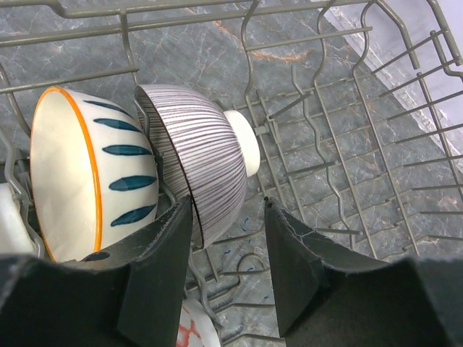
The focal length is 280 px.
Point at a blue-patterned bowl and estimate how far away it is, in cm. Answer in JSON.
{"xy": [94, 176], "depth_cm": 12.7}
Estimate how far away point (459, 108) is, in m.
0.318
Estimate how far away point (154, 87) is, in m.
0.156
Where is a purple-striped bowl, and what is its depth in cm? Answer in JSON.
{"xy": [195, 136], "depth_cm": 14.3}
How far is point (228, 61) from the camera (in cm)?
28.5
